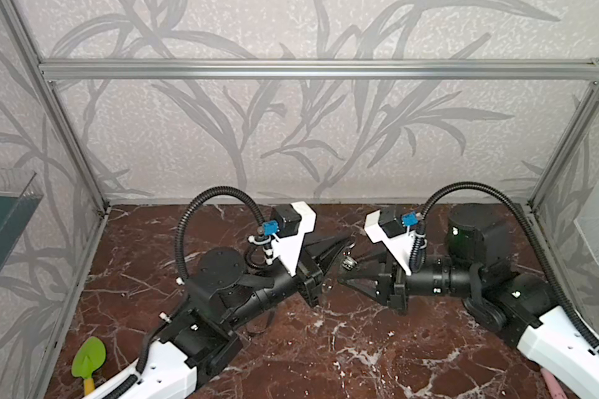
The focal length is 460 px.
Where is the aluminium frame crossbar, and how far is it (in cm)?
(49, 69), 94.2 cm
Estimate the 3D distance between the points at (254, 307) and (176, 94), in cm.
63.9
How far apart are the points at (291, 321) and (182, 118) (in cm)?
53.9
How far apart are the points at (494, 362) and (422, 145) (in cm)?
54.2
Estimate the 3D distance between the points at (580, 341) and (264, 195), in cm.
90.4
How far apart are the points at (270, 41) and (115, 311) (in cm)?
67.7
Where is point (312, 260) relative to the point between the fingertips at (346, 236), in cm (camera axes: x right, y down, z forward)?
-5.0, 3.2, -4.7
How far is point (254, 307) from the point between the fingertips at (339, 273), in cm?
15.1
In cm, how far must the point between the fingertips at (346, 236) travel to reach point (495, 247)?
19.5
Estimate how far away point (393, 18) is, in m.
0.908
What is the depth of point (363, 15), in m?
0.906
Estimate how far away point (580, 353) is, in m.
0.482
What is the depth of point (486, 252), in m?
0.543
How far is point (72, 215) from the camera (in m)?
1.146
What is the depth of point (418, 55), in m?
0.969
